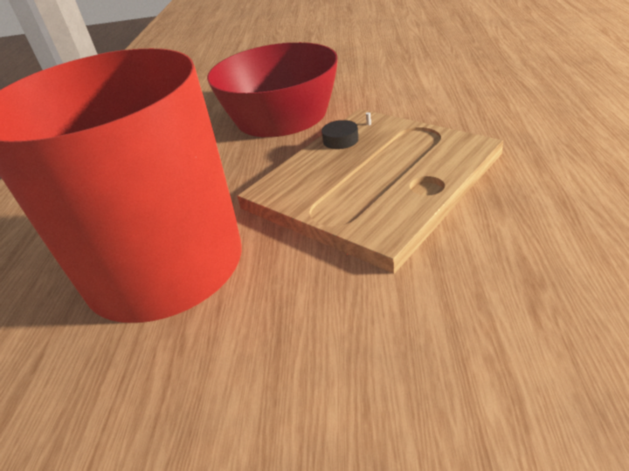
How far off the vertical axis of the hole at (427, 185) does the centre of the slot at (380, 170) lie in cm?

4.8

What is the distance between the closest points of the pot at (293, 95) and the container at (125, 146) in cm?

12.3

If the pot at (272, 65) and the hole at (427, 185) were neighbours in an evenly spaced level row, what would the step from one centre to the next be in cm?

24.8

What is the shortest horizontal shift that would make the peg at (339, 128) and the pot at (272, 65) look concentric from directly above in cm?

12.8

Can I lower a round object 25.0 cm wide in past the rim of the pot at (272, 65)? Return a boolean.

false

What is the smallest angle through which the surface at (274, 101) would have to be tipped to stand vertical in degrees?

14

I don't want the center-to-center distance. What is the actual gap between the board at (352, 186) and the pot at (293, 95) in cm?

3.3

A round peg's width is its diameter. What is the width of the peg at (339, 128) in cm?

3.7

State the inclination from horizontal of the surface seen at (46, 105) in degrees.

90

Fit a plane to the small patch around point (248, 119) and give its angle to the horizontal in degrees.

71

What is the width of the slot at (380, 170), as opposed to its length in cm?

4.4

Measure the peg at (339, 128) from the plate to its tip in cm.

1.4

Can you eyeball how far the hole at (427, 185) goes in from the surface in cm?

0.7

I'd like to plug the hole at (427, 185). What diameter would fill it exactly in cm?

2.9

